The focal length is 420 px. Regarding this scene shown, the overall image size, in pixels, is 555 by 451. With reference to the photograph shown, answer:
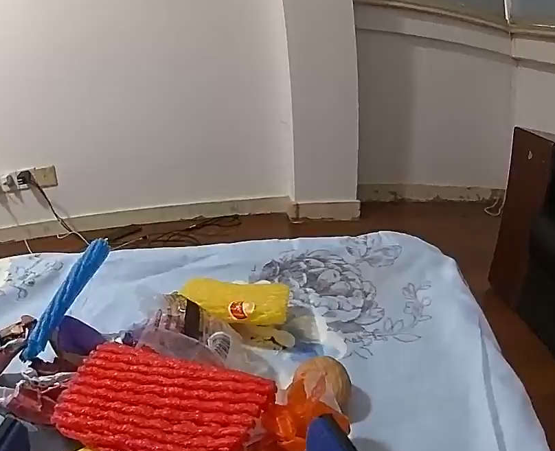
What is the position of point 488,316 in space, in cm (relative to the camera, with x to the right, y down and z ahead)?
(69.0, 24.4, 121.5)

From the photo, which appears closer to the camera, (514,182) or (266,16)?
(514,182)

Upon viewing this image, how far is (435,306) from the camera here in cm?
34.6

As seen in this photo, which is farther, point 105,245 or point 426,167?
point 426,167

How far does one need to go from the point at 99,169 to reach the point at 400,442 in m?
1.714

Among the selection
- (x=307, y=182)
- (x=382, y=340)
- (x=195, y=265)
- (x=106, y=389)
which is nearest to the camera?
(x=106, y=389)

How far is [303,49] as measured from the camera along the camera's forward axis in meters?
1.543

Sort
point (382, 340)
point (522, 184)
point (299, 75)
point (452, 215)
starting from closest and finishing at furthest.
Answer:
point (382, 340), point (522, 184), point (299, 75), point (452, 215)

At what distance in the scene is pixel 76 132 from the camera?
1.598 metres

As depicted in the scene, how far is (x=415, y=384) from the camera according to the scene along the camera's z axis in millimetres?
266

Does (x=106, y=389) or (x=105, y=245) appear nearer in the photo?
(x=106, y=389)

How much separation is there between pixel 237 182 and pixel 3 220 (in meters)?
1.079

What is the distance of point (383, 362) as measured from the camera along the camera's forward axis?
28.8 centimetres

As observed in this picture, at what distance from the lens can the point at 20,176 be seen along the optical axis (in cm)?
157.6

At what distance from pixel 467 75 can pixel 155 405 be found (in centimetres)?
220.6

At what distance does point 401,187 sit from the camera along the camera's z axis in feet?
6.799

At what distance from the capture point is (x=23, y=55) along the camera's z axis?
1418mm

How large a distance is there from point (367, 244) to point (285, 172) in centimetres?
144.3

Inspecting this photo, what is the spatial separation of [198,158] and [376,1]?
3.577 ft

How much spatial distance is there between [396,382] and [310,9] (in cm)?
153.7

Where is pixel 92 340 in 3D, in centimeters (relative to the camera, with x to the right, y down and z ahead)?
(-11.3, 7.0, 23.4)

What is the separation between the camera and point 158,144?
5.568 ft

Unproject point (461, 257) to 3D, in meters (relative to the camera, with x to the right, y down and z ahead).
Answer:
(0.746, 0.093, 1.583)
